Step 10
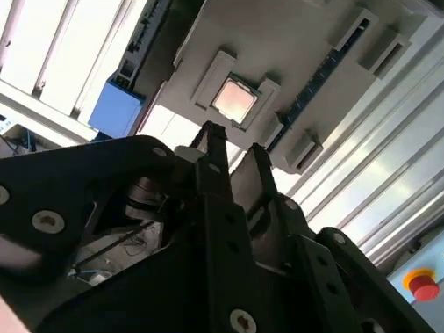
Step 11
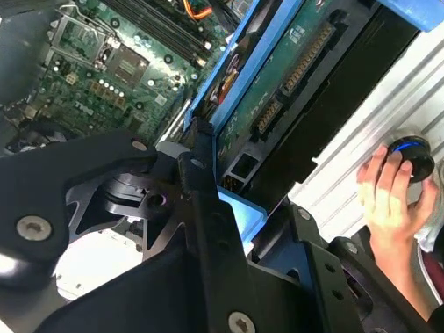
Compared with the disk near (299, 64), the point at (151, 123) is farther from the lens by 0.37 m.
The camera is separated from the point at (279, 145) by 0.12 m.
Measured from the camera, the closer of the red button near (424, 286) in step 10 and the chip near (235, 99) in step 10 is the chip.
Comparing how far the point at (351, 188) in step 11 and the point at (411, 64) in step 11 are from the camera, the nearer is the point at (411, 64) in step 11.
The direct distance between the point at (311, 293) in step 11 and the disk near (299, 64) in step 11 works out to 0.07 m.
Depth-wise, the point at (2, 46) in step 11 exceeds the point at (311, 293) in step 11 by 0.22 m.
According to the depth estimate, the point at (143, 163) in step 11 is 0.11 m from the camera.
